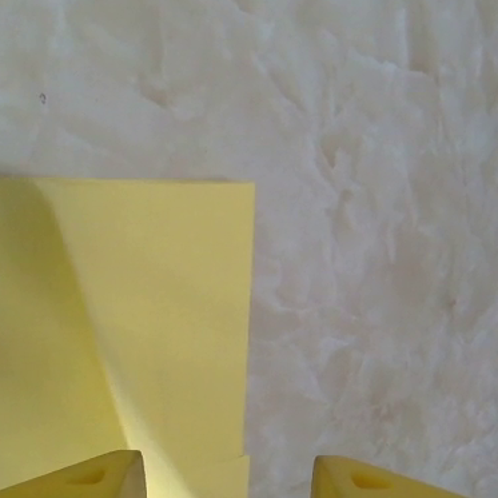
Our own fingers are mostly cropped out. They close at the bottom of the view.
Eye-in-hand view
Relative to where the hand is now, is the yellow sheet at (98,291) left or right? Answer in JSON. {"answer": "left"}
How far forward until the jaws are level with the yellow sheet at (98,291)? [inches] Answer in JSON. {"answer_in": 2.5}
